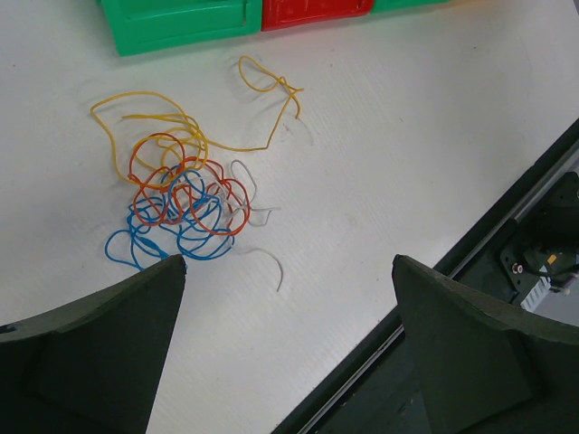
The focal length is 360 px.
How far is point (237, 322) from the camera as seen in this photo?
33.5 centimetres

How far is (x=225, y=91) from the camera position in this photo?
12.83 inches

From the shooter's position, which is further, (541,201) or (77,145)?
(541,201)

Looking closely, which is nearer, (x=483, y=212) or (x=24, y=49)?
(x=24, y=49)

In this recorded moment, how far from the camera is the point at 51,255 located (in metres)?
0.276

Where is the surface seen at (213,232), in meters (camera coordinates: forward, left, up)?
(0.289, 0.064, -0.008)

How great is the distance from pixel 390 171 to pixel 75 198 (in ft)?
1.015

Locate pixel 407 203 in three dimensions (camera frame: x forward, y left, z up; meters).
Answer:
(0.409, -0.133, 0.022)

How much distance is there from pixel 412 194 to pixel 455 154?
0.084m

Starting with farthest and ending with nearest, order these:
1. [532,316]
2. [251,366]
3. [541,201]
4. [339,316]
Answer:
[541,201], [339,316], [251,366], [532,316]

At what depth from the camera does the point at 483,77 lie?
0.452 m

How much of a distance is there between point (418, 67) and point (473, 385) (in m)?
0.409

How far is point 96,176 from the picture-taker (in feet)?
0.940

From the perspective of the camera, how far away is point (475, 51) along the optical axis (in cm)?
44.6

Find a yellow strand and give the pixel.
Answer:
(263, 90)

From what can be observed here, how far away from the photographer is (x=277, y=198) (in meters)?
0.348

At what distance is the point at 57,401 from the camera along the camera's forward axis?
0.227 feet

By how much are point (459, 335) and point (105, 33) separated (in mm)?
332
